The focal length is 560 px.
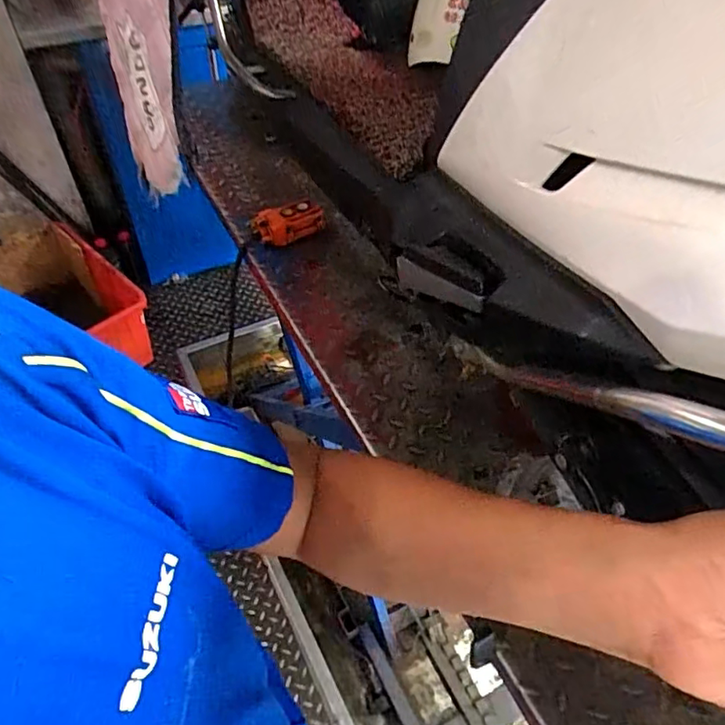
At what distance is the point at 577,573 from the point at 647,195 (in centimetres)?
17.7

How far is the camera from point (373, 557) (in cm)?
35.5

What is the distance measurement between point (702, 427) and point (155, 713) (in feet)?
0.891

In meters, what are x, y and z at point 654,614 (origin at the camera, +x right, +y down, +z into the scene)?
(0.122, 0.106, 0.236)

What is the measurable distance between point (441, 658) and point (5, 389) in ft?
5.314

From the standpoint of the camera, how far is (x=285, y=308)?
88.4cm

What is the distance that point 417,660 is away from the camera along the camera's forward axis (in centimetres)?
158.1

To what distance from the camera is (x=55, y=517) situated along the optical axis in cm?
21.3

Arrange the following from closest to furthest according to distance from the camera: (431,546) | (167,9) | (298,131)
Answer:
(431,546)
(167,9)
(298,131)

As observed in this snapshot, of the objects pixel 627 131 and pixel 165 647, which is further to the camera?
pixel 627 131

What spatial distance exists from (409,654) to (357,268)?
3.753 feet

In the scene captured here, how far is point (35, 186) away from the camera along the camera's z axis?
1.695 m

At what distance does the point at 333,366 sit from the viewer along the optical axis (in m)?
0.831

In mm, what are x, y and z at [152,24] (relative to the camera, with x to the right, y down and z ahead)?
(-176, -284, 474)

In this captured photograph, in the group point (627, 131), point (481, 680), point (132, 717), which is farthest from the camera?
point (481, 680)

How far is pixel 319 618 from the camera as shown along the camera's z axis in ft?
5.241

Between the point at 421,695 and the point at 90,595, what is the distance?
1.582 meters

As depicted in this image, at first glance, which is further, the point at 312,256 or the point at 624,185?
the point at 312,256

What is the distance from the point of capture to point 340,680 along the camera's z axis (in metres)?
1.537

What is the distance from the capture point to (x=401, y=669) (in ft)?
5.011

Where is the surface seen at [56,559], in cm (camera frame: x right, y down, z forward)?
(-11.3, 7.3, 20.8)

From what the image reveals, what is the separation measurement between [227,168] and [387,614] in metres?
1.217

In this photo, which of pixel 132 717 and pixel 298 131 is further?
pixel 298 131
